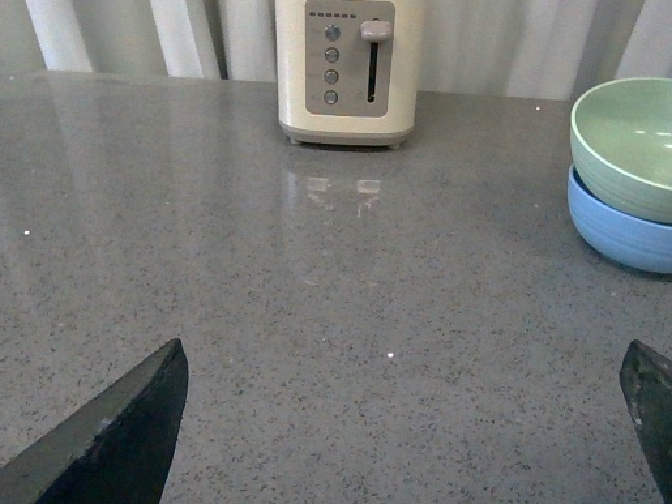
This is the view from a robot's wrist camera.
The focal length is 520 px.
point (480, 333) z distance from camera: 329 mm.
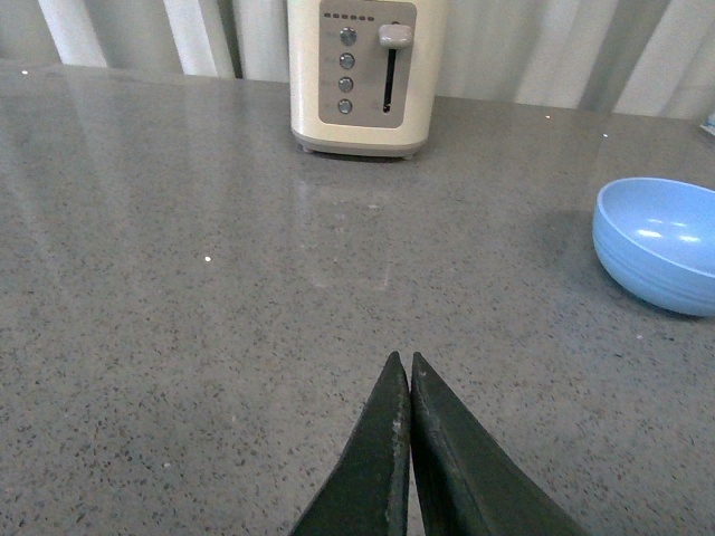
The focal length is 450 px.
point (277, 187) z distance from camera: 470 mm.
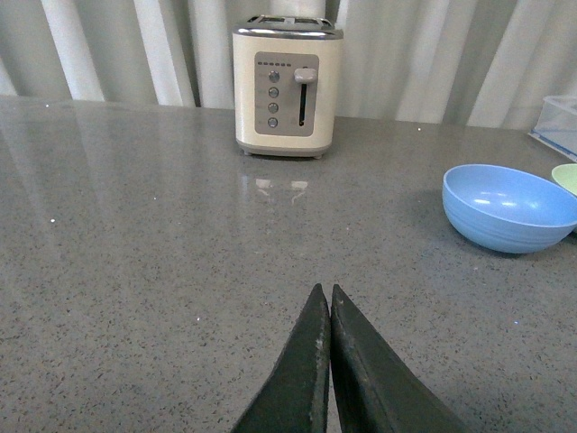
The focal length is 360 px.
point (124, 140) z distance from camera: 609 mm.
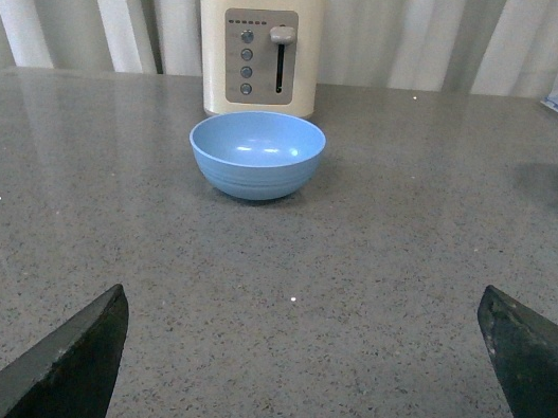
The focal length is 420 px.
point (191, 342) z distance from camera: 270 mm.
